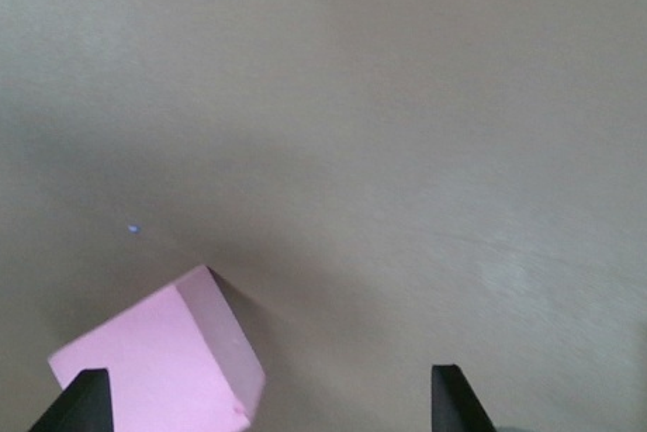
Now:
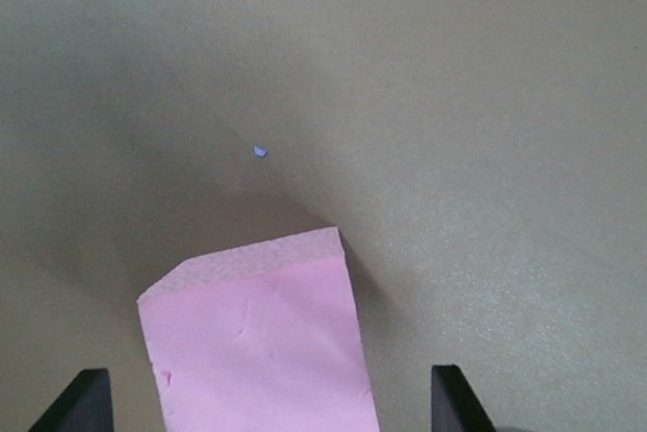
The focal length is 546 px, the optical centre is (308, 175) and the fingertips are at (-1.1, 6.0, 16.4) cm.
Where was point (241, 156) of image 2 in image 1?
[121, 236]
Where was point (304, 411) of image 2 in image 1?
[181, 399]
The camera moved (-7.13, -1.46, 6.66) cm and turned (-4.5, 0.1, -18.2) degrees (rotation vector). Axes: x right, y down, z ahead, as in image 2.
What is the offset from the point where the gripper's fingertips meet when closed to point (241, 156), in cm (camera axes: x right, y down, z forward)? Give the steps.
Match in image 1: (121, 236)
Lens distortion: small
Without the rotation = (121, 236) rotated by (4.5, -0.1, 18.2) degrees = (117, 132)
Shift in x = 117 - 241 = -124 px
Pixels from centre = 117 - 308 = -191 px
Depth = (focal length × move right - pixels from centre × move ahead) / shift = (546 × (-7.13) - (-191) × 6.66) / (-124) = (-3892.98 - (-1272.06)) / (-124) = -2620.92 / (-124) = 21.1 cm
Right of the camera = (x - centre x) × depth / focal length = (241 - 308) × 21.1 / 546 = -2.6 cm
Down from the camera = (y - centre y) × depth / focal length = (156 - 175) × 21.1 / 546 = -0.7 cm
Offset = (right, down, depth) - fingertips = (-2.6, -0.7, 21.1) - (-1.1, 6.0, 16.4) = (-1.5, -6.7, 4.7) cm
Between the fingers? no
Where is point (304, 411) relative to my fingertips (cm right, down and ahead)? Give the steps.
Match in image 1: (181, 399)
Lens distortion: small
Without the rotation = (181, 399) rotated by (4.5, -0.1, 18.2) degrees = (128, 302)
Shift in x = 128 - 304 = -176 px
Pixels from centre = 128 - 308 = -180 px
Depth = (focal length × move right - pixels from centre × move ahead) / shift = (546 × (-7.13) - (-180) × 6.66) / (-176) = (-3892.98 - (-1198.8)) / (-176) = -2694.18 / (-176) = 15.3 cm
Right of the camera = (x - centre x) × depth / focal length = (304 - 308) × 15.3 / 546 = -0.1 cm
Down from the camera = (y - centre y) × depth / focal length = (411 - 175) × 15.3 / 546 = 6.6 cm
Offset = (right, down, depth) - fingertips = (-0.1, 6.6, 15.3) - (-1.1, 6.0, 16.4) = (1.0, 0.6, -1.1) cm
Between the fingers? yes
